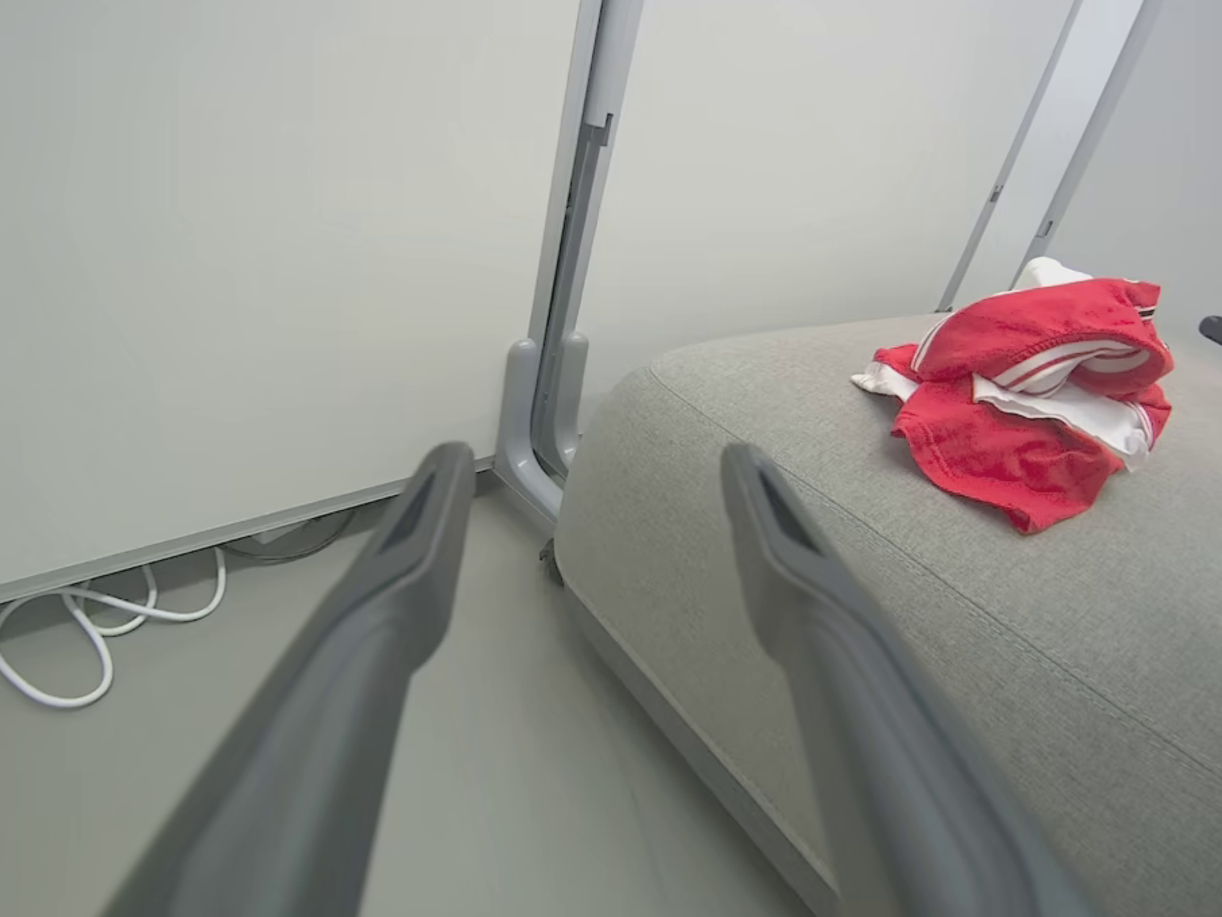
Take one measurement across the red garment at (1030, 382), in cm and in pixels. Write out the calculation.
True size ≈ 14.7 cm
Endpoints: (1010, 294), (1063, 519)
Size in pixels = √((1063 - 1010)² + (519 - 294)²) = 231 px
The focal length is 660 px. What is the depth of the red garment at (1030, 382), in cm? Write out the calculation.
Depth = focal length × true size / size in pixels = 660 × 14.7 / 231 = 42.0 cm
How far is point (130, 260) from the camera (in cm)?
49.5
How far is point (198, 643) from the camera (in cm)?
62.0
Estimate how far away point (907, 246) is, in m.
1.267
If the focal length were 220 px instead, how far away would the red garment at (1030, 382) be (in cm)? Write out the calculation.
Depth = focal length × true size / size in pixels = 220 × 14.7 / 231 = 14.0 cm
